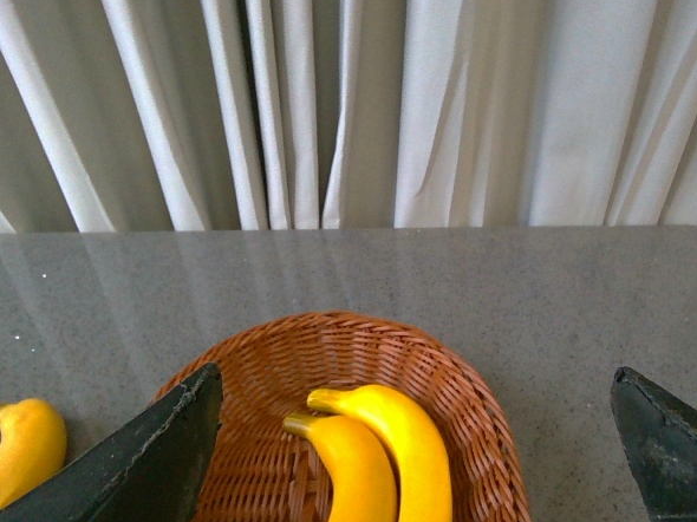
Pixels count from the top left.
how to center the jaws on the apple basket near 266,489? left or right, up or down, how much left: 8.3 centimetres / down: 21.1 centimetres
Identify whether the end effector should move up or down in the wrist image to point at the banana near 410,436. down
Can you tell how far the apple basket is from the camera? roughly 31.2 centimetres
